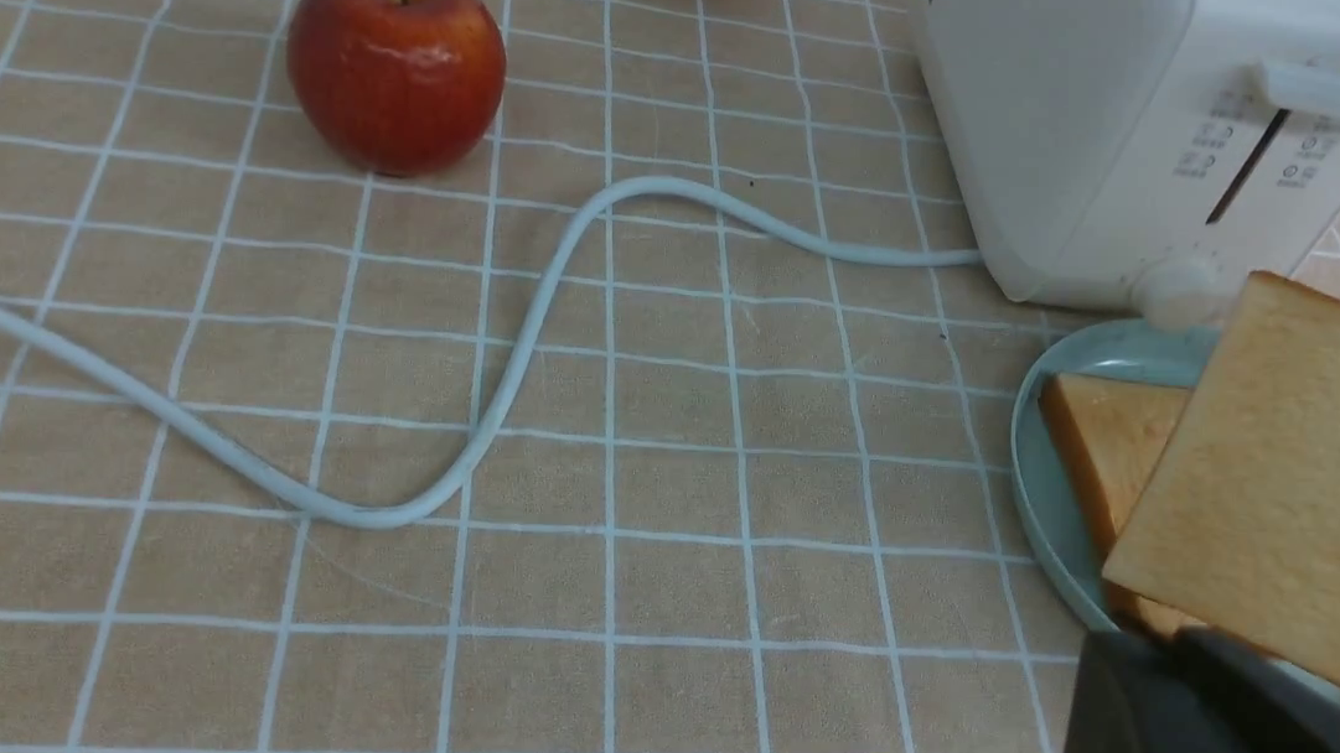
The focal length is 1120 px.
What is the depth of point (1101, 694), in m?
0.107
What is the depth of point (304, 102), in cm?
41.5
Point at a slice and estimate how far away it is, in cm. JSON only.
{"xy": [1111, 416], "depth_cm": 42.7}
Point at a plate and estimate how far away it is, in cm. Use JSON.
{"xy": [1127, 351], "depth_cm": 47.2}
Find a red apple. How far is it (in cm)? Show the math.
Location: (394, 39)
Endpoints: (288, 72), (505, 72)
Size in the image = 505 - 288 = 217 px
True size: about 7.7 cm
Distance from the camera = focal length * true size / size in the image = 1120 * 7.7 / 217 = 39.7 cm
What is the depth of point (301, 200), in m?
0.425
